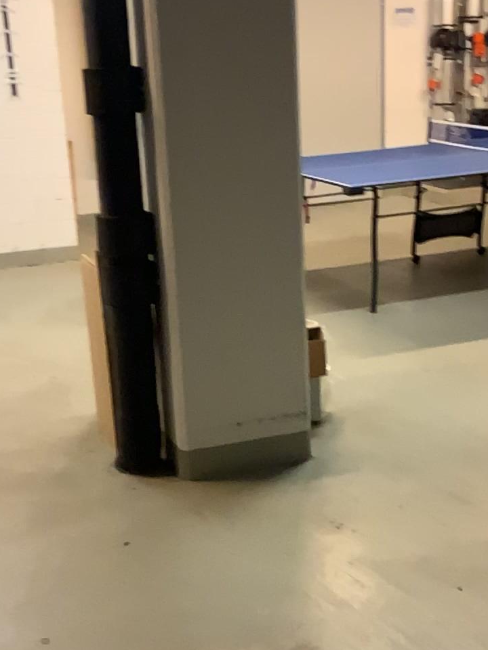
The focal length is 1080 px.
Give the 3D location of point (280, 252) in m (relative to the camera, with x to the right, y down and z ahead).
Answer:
(0.13, -0.25, 3.80)

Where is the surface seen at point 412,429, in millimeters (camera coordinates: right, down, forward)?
(674, 418, 4293)

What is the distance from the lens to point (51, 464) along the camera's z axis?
4.05m

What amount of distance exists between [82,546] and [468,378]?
88.1 inches

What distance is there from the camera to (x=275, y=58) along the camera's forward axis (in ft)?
11.9

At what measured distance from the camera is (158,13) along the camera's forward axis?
3.47m

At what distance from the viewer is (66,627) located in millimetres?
2908

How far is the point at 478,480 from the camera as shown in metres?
3.76

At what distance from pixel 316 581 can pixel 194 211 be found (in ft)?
4.36

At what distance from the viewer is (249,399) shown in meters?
3.88

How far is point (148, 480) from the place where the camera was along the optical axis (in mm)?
3879

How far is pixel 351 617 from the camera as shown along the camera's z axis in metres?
2.89

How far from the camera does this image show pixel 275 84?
3650 mm

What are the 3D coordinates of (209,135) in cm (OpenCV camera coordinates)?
(-11, -63, 363)
